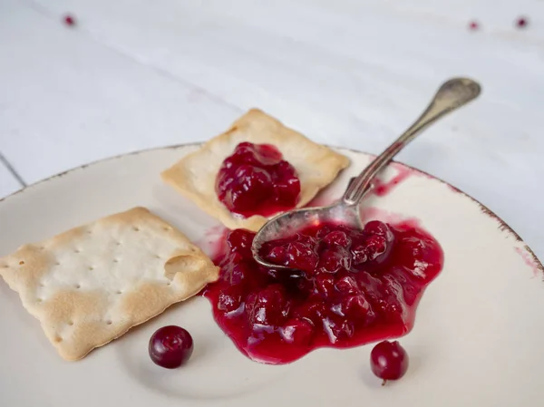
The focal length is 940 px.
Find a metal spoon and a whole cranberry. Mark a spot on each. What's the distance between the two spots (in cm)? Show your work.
Metal spoon: pixel (364, 181), depth: about 32.6 cm
Whole cranberry: pixel (170, 346), depth: about 27.0 cm
Difference across the image: about 7.8 cm
Depth difference = 32.6 - 27.0 = 5.6 cm
Total distance = sqrt(difference across the image^2 + depth difference^2) = sqrt(7.8^2 + 5.6^2) = 9.6 cm
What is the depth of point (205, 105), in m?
0.432
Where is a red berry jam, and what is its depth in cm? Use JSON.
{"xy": [322, 288], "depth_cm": 28.3}
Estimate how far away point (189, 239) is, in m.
0.318
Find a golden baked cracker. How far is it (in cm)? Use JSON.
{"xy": [257, 132], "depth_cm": 35.8}
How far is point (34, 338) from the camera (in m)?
0.279
